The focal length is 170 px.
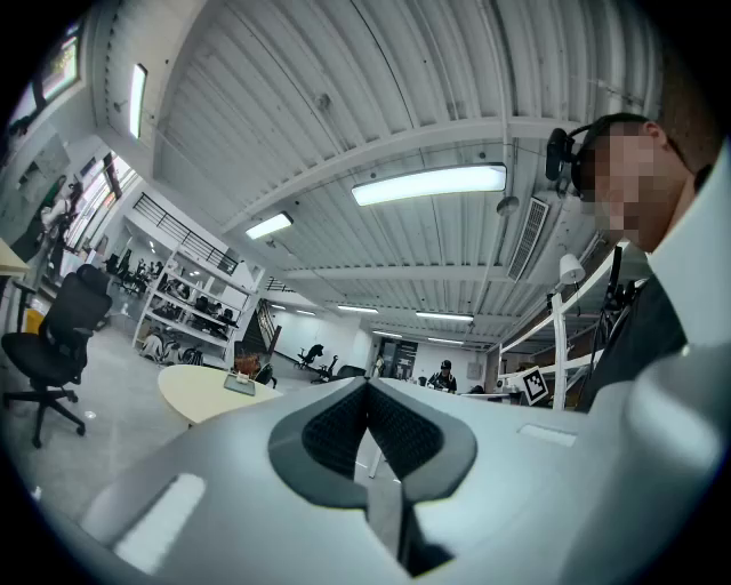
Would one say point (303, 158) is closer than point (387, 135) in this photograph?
No

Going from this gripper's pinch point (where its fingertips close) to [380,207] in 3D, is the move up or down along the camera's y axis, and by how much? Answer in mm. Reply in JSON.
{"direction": "up", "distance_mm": 1060}

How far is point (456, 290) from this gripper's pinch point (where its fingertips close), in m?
3.54

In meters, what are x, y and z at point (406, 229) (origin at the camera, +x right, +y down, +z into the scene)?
(0.546, -0.819, 2.148)

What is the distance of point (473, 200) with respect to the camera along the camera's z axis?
1.46 m

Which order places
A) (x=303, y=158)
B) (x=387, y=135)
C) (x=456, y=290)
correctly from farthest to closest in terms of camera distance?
(x=456, y=290) → (x=303, y=158) → (x=387, y=135)

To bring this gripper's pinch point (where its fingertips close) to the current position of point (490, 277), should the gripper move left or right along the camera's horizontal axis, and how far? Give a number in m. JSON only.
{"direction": "right", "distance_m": 1.881}

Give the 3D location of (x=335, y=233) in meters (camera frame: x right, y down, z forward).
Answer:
(-0.460, -0.917, 2.627)

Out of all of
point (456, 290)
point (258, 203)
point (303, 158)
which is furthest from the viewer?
point (456, 290)

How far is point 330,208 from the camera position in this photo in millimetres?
2147

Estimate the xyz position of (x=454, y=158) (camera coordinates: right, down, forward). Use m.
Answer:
(0.769, -1.145, 1.159)

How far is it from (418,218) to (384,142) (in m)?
0.99

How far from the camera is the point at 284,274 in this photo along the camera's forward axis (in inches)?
178.78

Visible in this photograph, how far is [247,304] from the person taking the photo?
3.69 metres

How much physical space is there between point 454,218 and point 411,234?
60.1 centimetres

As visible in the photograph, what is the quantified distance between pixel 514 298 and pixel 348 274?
3393mm

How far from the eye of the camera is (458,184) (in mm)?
1056

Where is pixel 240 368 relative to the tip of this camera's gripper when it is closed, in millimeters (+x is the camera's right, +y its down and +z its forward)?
(-1018, 576, 1050)

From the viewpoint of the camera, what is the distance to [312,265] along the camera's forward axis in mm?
3964

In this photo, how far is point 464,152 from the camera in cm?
107.9

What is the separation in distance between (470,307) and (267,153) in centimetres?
457.9

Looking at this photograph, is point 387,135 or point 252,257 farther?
point 252,257

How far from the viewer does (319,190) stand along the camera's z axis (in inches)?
74.79

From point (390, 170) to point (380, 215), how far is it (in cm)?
62.7

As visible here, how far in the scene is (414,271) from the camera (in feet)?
9.25

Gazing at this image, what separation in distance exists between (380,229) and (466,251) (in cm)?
124.0

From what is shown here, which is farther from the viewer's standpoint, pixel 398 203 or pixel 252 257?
pixel 252 257
